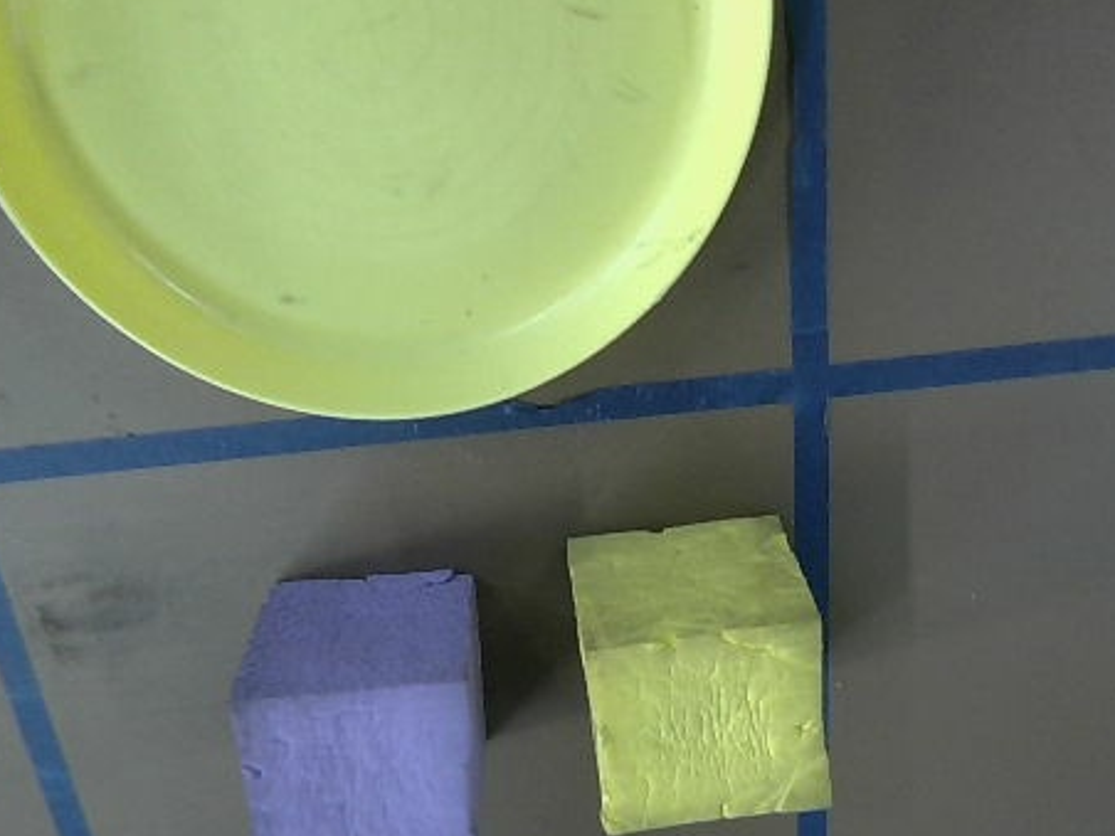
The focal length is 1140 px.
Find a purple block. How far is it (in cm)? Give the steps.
Location: (358, 686)
Opposite edges: (237, 740), (482, 721)
Size in pixels = √((482 - 237)² + (740 - 721)²) = 246 px
Actual size ≈ 6.1 cm
Distance = focal length × actual size / size in pixels = 1140 × 6.1 / 246 = 28.3 cm
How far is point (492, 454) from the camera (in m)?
0.318
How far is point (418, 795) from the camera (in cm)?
29.4
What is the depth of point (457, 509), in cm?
32.4
